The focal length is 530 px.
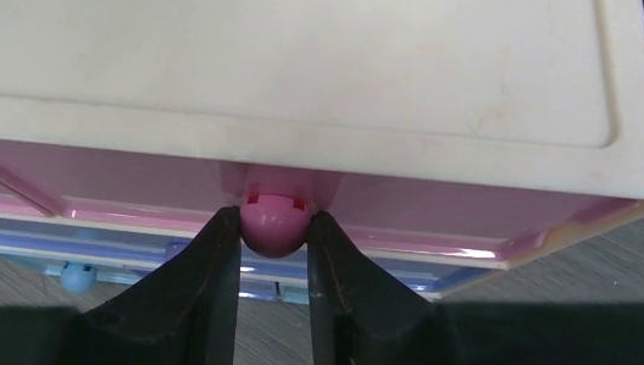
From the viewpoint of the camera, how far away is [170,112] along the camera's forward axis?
0.380 ft

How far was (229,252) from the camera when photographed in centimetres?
11.9

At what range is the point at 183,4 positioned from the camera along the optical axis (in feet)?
0.41

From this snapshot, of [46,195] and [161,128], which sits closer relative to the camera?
[161,128]

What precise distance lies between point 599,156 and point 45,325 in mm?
117

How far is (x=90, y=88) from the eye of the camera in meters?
0.12

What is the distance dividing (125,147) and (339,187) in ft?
0.17

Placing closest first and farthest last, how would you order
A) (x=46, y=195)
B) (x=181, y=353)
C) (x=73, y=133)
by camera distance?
(x=181, y=353)
(x=73, y=133)
(x=46, y=195)

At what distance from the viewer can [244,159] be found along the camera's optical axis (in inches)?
4.51

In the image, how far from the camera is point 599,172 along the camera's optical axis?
0.389 feet

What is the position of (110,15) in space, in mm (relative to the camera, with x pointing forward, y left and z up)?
(121, 51, 40)

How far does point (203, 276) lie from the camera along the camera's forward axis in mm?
95

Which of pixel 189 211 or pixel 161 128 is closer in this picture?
pixel 161 128

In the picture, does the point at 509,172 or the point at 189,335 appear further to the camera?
the point at 509,172

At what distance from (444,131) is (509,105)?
0.054ft

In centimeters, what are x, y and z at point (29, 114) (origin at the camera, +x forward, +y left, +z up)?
(11.2, 6.5, 1.5)

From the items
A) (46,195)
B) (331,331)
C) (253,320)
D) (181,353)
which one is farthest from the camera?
(253,320)

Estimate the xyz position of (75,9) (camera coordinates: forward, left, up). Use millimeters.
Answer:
(121, 59, 42)

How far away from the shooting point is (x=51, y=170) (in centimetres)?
13.0

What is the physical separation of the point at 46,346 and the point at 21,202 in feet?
0.48

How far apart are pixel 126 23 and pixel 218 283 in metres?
0.07

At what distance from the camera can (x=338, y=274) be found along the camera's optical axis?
98 mm

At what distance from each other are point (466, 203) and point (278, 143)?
0.05 metres
